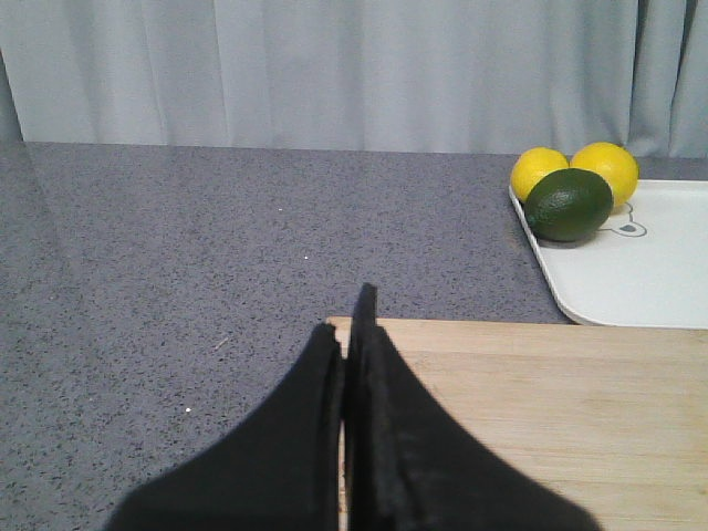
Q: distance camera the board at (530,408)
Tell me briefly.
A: It's roughly 33 cm from the lens.
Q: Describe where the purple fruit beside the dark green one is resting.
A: The fruits beside the dark green one are yellow, not purple, and they rest at the back left of a white board.
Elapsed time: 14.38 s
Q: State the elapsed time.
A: 14.38 s
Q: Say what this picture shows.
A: A dark gripper reaches over a speckled dark countertop with a light wooden board in front and two yellow fruits and a dark green one on a white board at the back right, before a pale curtain.
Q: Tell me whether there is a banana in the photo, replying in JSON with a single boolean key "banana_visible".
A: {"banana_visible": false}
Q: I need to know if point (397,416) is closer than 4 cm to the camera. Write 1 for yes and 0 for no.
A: 0
